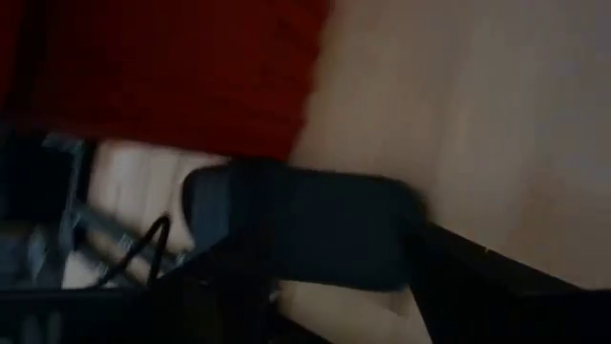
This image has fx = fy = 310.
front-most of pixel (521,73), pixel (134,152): pixel (521,73)
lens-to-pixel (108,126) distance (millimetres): 163
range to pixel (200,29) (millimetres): 184
